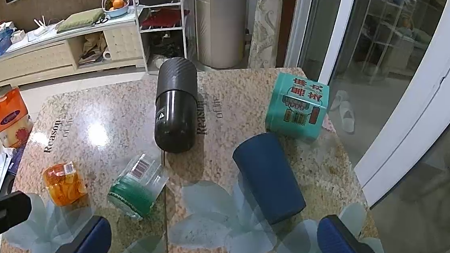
### The black cylinder stays where it is. Does the orange packet need to be moved left or right to reach it?
Options: left | right
right

### From the camera's view, compared with the teal tin @ (297, 106), is the black cylinder right or left?
Options: right | left
left

### which way does the black cylinder need to move to get to the dark blue cup? left or right?
Options: left | right
right

### To land on the teal tin @ (297, 106), should the orange packet move up or down on screen?
Options: up | down
up

### If the fingers spread to 8.1 cm, is the dark blue cup too wide for them?
Options: No | Yes
No

### Is the width of the black cylinder shorter than 20 cm?
Options: Yes | No
Yes

### is the dark blue cup down or up from the black cylinder in the photo? one word answer
Options: up | down
down

